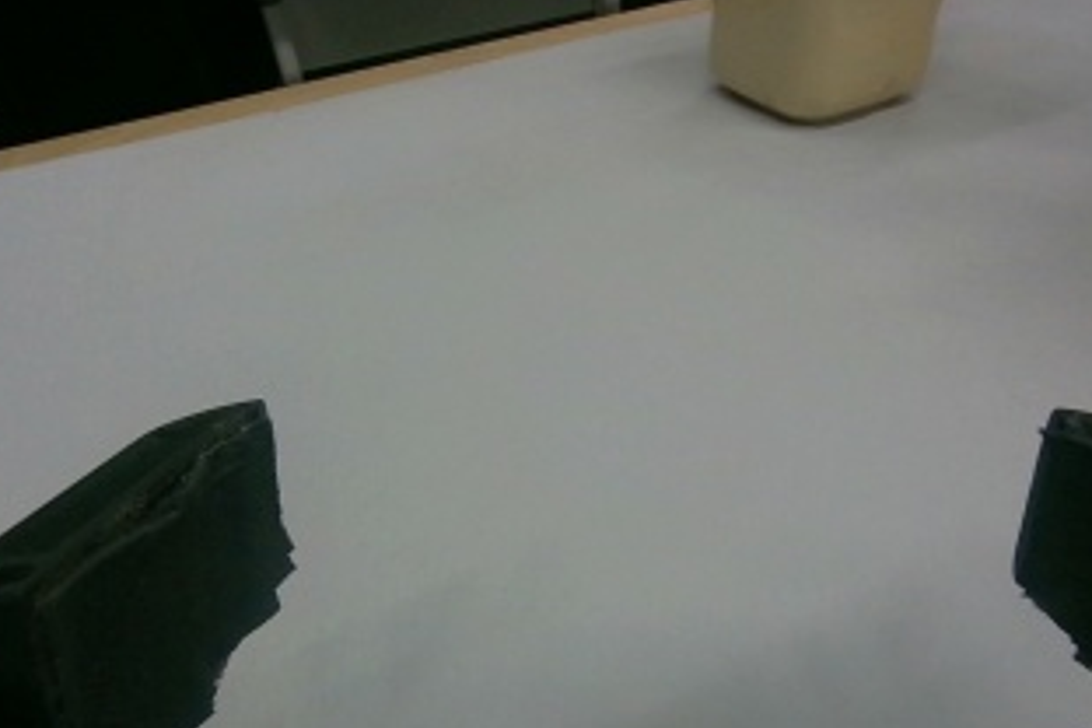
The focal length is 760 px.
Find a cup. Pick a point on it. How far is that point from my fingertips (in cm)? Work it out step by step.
Where the fingertips would meet: pixel (642, 457), depth: about 11.4 cm
Cup: pixel (824, 43), depth: about 31.7 cm
Ahead = object depth - fingertip depth = 31.7 - 11.4 = 20.3 cm
Right of the fingertips: about 9.4 cm
Down from the fingertips: about -16.0 cm
Total distance = sqrt(ahead^2 + right^2 + down^2) = sqrt(20.3^2 + 9.4^2 + (-16.0)^2) = 27.5 cm
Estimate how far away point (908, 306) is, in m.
0.240
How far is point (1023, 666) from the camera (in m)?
0.150
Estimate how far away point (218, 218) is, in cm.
31.3
